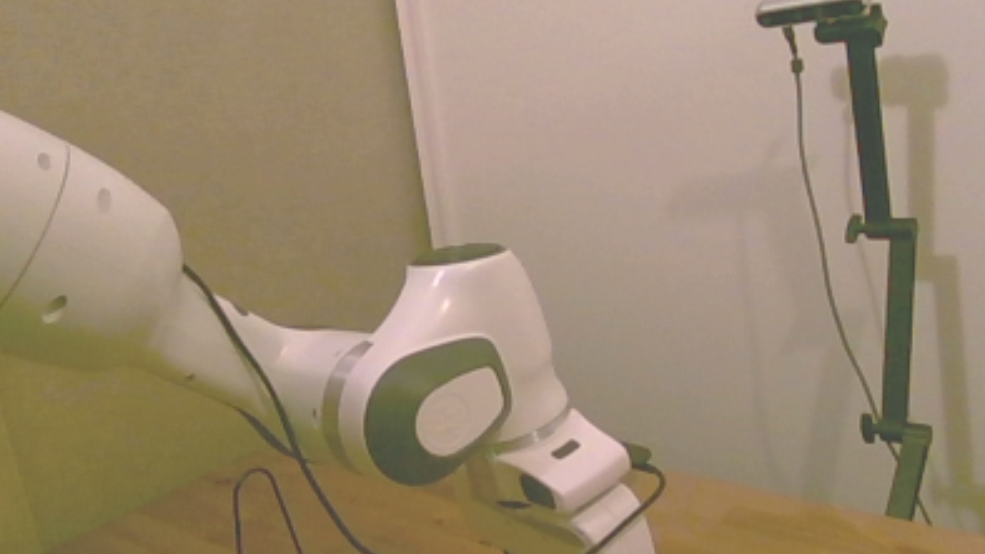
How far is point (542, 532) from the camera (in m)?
0.71
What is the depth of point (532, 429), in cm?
67.6
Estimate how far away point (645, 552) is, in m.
0.66
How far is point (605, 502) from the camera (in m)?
0.66
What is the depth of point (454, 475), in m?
0.79
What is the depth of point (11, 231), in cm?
43.5
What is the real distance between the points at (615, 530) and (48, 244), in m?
0.39
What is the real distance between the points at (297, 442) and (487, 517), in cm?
18.6
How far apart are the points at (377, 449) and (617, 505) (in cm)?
17.3
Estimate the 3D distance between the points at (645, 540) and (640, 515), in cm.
1.7
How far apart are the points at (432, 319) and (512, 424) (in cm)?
9.9
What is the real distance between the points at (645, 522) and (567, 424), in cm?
8.5
